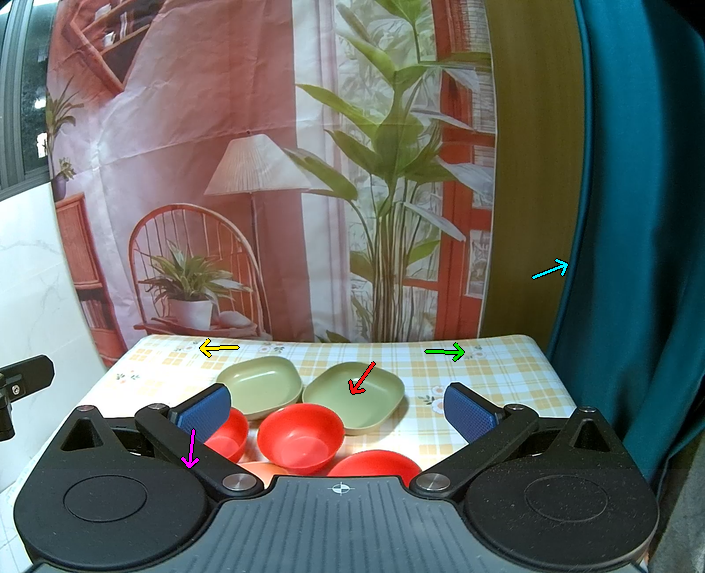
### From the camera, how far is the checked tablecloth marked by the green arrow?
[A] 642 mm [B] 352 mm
[A] 642 mm

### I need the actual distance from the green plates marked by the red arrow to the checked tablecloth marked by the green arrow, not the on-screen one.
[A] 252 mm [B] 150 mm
[A] 252 mm

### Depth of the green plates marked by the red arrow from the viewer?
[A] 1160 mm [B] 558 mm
[B] 558 mm

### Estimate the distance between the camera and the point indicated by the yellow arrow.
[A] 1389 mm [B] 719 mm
[B] 719 mm

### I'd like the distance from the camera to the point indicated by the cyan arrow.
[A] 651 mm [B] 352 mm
[A] 651 mm

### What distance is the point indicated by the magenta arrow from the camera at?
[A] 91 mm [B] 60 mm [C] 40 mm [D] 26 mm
[B] 60 mm

